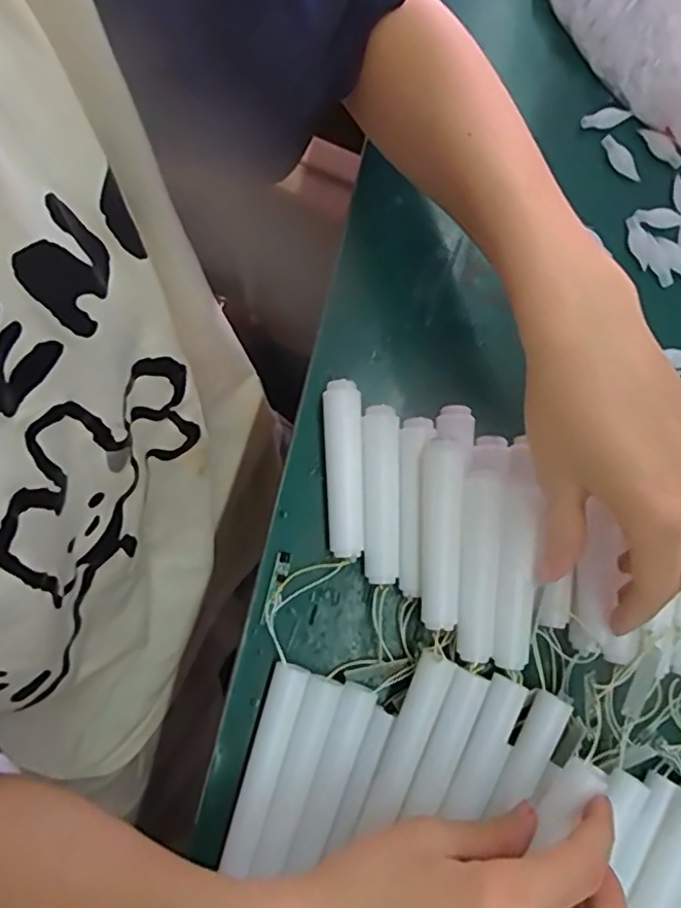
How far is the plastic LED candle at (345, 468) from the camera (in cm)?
32.1
